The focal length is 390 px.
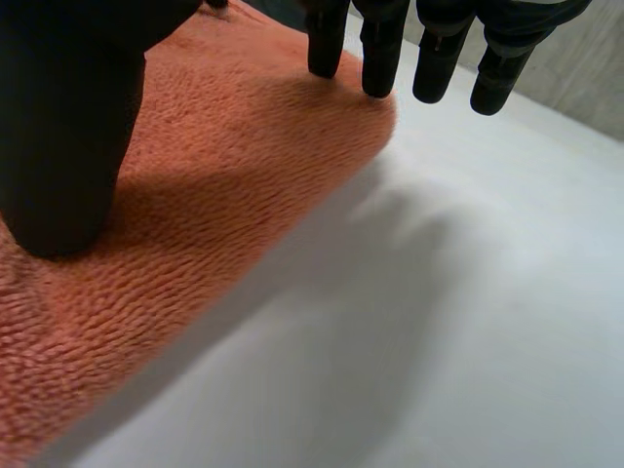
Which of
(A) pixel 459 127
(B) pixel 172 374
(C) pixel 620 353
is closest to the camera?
(B) pixel 172 374

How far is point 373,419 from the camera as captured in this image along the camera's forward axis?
0.114 metres

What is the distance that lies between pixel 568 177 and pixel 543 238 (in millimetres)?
132

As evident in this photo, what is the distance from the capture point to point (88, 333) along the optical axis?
0.299 feet

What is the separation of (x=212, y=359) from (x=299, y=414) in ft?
0.104

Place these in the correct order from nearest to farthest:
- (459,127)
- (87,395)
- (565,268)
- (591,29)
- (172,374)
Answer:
1. (87,395)
2. (172,374)
3. (565,268)
4. (459,127)
5. (591,29)

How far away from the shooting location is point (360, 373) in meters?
0.125

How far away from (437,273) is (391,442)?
8.4cm

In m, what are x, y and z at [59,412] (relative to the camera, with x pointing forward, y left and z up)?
(0.083, 0.054, -0.040)

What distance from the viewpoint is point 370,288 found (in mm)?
157

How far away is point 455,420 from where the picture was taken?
4.67 inches

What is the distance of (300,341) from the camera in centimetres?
13.0

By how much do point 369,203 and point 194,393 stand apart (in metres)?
0.131

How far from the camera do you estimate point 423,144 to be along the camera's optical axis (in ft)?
0.947

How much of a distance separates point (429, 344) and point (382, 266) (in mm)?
40

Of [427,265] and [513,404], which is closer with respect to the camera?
[513,404]

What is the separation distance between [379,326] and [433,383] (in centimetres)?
2.7

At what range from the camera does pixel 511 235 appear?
215 mm

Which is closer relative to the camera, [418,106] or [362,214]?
[362,214]

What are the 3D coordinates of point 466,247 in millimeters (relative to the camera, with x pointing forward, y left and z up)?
(195, -80, -8)

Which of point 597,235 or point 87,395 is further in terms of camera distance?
point 597,235

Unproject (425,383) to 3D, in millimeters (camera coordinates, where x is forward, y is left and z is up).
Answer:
(127, -39, -51)

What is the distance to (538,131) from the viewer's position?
41.0 cm
